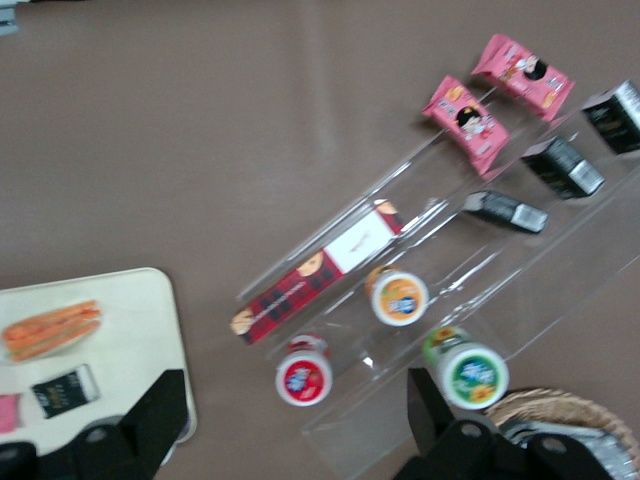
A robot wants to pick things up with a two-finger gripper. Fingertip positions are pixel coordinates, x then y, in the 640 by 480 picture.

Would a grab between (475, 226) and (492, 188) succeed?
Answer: Yes

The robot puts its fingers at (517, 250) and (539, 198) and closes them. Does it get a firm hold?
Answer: Yes

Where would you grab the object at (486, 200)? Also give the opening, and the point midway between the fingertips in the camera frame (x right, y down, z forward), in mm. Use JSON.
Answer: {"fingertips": [[491, 234], [508, 193]], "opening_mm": 52, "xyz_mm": [203, -31, 445]}

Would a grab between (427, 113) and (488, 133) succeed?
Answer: No

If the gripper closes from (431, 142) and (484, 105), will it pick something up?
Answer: Yes

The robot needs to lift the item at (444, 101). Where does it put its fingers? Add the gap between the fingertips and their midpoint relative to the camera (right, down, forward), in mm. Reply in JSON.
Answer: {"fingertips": [[442, 154], [492, 110]], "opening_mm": 89, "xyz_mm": [193, -145, 516]}

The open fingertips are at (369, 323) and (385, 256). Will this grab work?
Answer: Yes

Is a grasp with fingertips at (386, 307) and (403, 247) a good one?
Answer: No

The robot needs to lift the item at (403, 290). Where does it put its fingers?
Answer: [[368, 317], [420, 268]]

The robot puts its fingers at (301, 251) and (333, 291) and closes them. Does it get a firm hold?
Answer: Yes

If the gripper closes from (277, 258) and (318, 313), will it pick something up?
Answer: No

